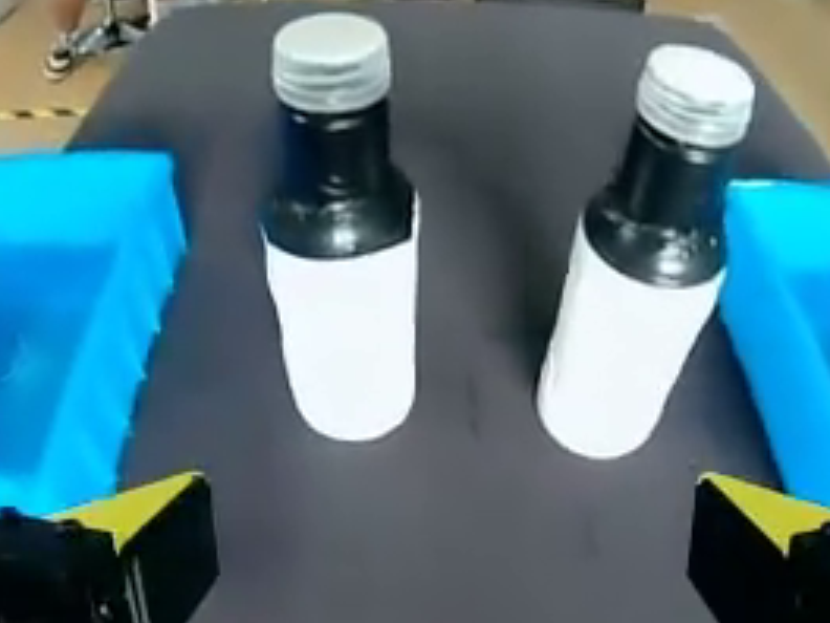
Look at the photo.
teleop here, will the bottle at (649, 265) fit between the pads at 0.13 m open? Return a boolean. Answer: true
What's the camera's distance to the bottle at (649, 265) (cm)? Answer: 24.2 cm
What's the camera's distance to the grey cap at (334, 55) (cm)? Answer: 19.9 cm
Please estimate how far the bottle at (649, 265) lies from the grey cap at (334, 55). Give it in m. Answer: 0.134 m
